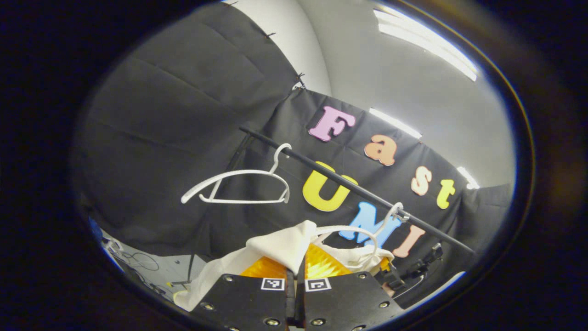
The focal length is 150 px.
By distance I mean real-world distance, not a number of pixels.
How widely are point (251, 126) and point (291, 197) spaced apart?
0.66 m

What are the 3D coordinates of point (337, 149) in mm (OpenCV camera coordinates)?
(320, -140, 1017)

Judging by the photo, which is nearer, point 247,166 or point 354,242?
point 354,242

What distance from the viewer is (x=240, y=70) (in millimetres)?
722

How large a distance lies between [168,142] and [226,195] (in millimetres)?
627

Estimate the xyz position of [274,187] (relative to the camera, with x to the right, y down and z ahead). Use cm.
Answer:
(-13.4, 16.8, 101.8)

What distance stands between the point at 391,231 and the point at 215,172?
1.31 m

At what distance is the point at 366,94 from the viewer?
202.9 centimetres

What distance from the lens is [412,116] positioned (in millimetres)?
1733

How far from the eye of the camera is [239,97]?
84.2 centimetres

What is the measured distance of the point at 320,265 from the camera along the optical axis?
0.267ft

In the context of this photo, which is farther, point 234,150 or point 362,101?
point 362,101

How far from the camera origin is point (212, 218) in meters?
1.04

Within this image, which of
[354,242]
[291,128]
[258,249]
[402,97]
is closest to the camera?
[258,249]

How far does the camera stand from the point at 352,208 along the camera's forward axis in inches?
34.06

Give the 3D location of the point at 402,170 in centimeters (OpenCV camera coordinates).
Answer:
(78.2, 2.8, 83.6)

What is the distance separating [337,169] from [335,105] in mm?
593

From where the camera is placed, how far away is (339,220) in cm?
85.8

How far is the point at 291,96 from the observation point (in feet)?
3.79

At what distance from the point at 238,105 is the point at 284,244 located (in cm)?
101.0

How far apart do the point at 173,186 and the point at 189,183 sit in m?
0.13

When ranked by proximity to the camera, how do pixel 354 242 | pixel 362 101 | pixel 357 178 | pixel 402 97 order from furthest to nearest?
pixel 362 101 > pixel 402 97 > pixel 357 178 > pixel 354 242

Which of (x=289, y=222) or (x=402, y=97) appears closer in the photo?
(x=289, y=222)
